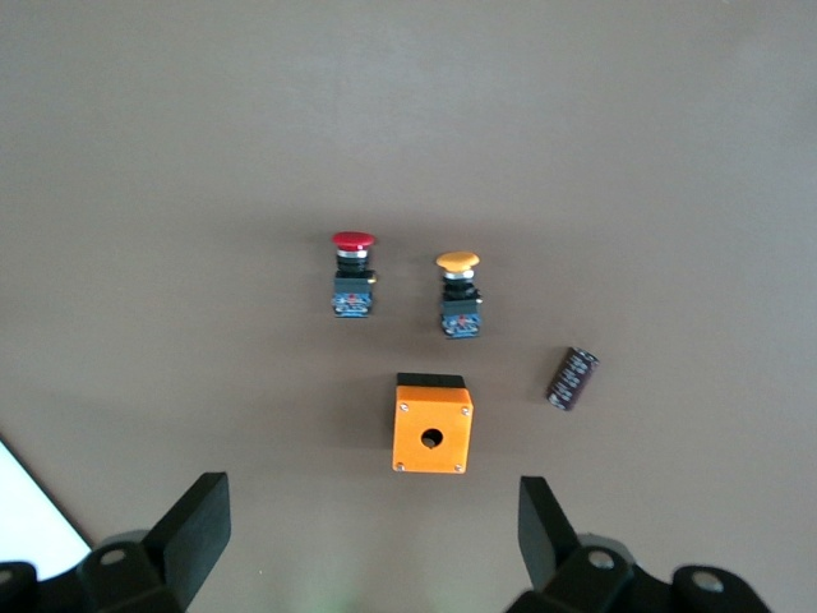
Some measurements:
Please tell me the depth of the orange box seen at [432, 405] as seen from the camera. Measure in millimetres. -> 466 mm
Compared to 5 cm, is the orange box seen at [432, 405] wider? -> yes
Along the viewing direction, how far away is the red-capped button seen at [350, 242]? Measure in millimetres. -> 449 mm
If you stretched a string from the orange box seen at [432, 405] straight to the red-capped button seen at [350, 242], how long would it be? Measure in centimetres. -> 17.0 cm
